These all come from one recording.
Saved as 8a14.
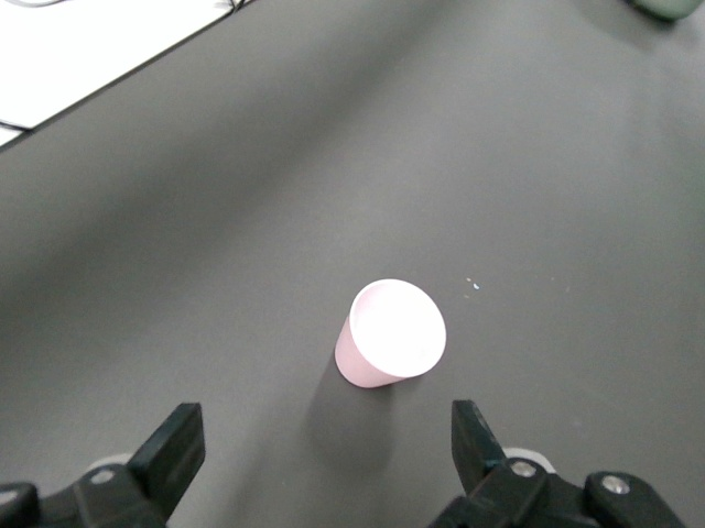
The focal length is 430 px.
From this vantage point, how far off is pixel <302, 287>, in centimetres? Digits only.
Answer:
39.7
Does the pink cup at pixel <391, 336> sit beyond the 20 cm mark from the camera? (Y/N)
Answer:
Y
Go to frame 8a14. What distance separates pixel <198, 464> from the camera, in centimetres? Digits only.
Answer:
15.0
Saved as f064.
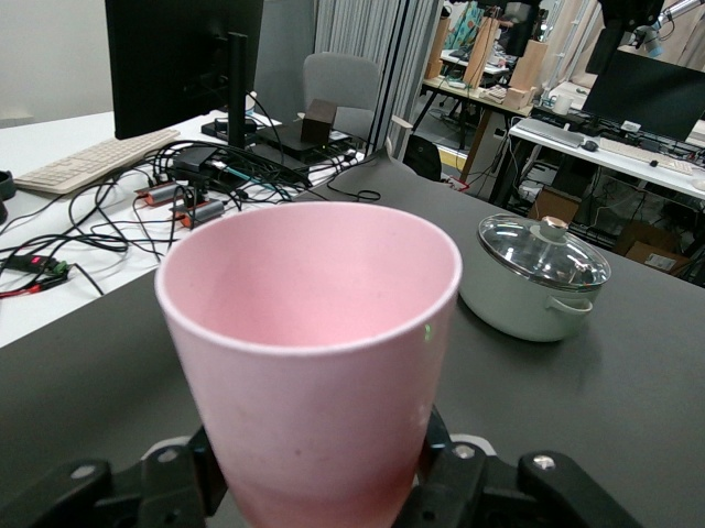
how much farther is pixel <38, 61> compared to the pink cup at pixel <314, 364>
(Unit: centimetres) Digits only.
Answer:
190.4
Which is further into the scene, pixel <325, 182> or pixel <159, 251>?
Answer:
pixel <325, 182>
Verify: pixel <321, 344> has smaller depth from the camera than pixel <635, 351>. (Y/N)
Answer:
Y
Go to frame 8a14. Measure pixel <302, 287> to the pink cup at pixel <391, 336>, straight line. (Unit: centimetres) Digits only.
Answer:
9.5
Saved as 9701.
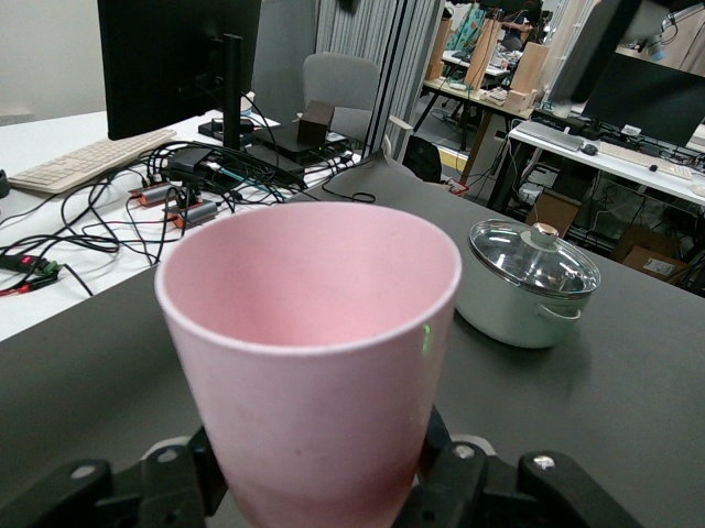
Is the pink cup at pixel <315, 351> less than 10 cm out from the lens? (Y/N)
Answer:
Y
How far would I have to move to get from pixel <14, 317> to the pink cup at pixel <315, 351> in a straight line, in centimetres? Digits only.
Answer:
72.2
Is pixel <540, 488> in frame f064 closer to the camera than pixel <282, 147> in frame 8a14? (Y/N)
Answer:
Y
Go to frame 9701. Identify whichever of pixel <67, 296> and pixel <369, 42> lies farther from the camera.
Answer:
pixel <369, 42>
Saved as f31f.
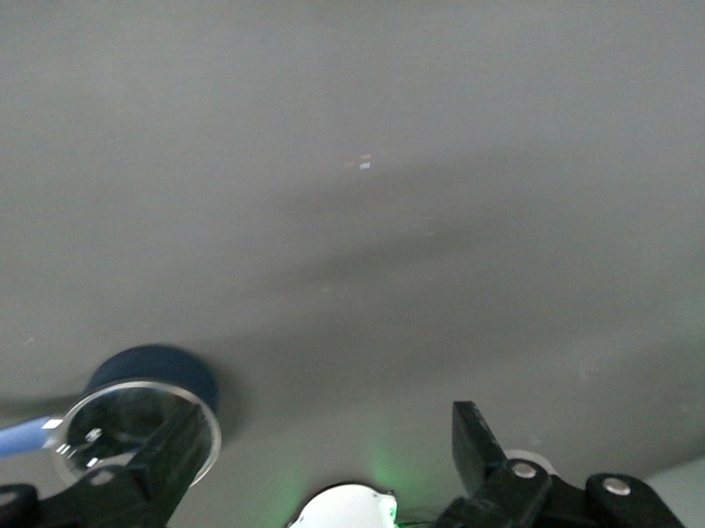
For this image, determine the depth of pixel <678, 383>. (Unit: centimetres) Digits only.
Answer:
80.0
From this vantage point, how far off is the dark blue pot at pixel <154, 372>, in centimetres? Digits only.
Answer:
49.1
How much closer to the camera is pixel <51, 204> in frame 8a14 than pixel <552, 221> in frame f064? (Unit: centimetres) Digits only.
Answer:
38.3
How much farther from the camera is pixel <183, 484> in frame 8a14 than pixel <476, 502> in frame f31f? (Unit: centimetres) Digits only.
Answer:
4.7
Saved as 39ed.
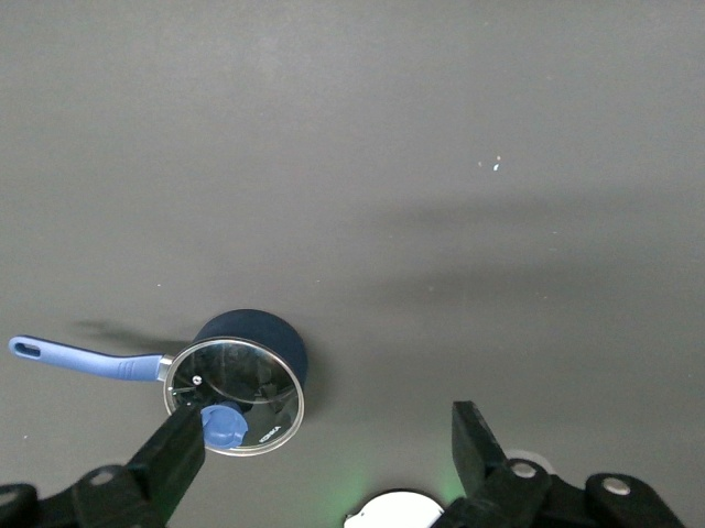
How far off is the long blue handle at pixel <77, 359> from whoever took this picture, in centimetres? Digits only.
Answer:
49.4
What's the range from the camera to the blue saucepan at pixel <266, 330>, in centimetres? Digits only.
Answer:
53.3
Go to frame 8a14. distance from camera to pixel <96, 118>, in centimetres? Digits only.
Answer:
41.6
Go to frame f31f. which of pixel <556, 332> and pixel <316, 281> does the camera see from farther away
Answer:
pixel <556, 332>
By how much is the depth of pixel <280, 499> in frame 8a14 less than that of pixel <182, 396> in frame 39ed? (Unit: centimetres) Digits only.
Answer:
22.1
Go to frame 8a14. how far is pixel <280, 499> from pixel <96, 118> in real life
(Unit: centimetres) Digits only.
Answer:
39.0
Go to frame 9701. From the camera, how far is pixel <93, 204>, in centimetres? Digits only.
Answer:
86.7
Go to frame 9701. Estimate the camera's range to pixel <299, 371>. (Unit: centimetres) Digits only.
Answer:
7.4
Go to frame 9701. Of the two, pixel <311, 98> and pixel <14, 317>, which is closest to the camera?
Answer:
pixel <14, 317>
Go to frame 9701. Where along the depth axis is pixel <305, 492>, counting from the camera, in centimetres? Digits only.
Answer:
9.7
